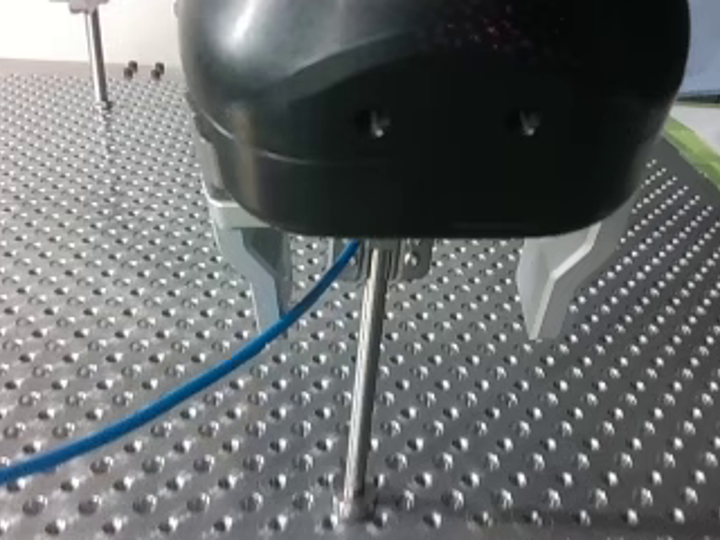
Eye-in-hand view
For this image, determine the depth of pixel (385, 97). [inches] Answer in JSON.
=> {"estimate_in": 3.2}
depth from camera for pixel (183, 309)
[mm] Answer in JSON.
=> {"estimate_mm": 373}
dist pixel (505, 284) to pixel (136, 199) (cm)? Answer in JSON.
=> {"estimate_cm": 26.5}
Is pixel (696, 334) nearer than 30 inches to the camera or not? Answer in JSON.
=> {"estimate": true}
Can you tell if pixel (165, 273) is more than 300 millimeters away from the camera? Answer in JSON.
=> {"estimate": true}
